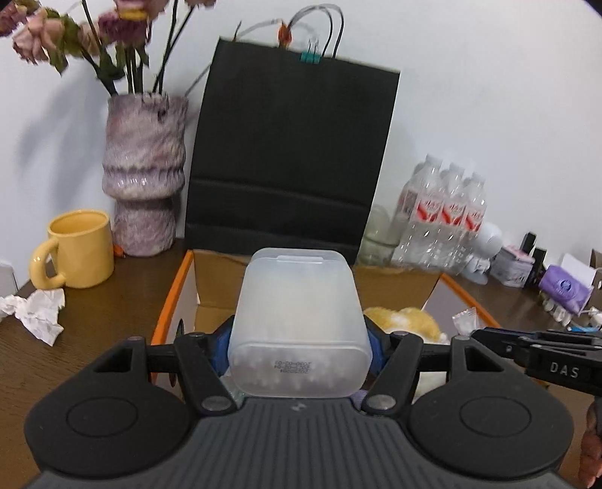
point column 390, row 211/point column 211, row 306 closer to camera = point column 211, row 306
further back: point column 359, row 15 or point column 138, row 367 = point column 359, row 15
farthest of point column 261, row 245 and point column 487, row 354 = point column 261, row 245
